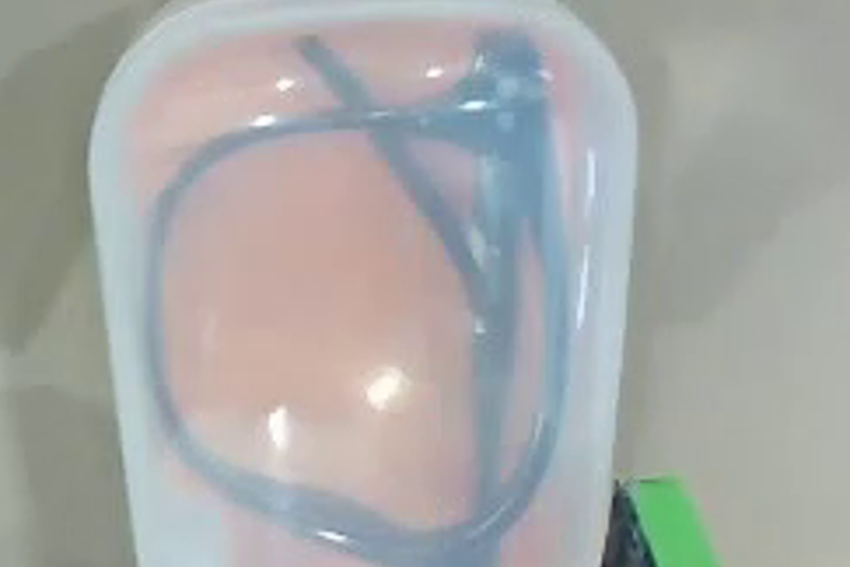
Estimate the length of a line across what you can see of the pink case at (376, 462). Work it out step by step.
Real size ≈ 6.8 cm
Endpoints: (124, 462), (610, 462)
Size in pixels = 610 - 124 = 486 px
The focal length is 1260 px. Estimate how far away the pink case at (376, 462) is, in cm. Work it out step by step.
Depth = focal length * real size / size in pixels = 1260 * 6.8 / 486 = 17.6 cm
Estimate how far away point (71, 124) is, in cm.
15.6
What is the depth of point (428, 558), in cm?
17.6
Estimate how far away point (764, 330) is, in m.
0.173
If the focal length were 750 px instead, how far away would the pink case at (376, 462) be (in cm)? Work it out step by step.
Depth = focal length * real size / size in pixels = 750 * 6.8 / 486 = 10.5 cm
